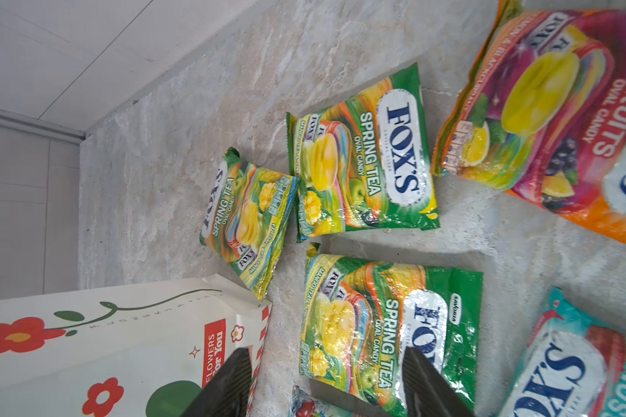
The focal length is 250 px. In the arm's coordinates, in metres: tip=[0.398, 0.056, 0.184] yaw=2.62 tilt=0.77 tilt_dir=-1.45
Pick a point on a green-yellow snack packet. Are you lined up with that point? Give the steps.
Green-yellow snack packet: at (252, 192)
Going straight down, the gripper lands at: (406, 299)
Error right in the image ≈ -0.166 m
Error up in the image ≈ 0.102 m
Image right, in the arm's axes = (cos(yaw), sin(yaw)) = (cos(2.62), sin(2.62)) = (-0.867, 0.498)
Image up, in the arm's axes = (-sin(yaw), cos(yaw)) = (-0.498, -0.867)
Move = error right × image right + error up × image up = -0.166 × (-0.867, 0.498) + 0.102 × (-0.498, -0.867) = (0.093, -0.171) m
Goal = tip + move = (0.398, 0.056) + (0.093, -0.171) = (0.491, -0.115) m
Distance to move = √(0.093² + (-0.171)²) = 0.195 m
Lined up (within 0.02 m)? 0.195 ≥ 0.02, so no
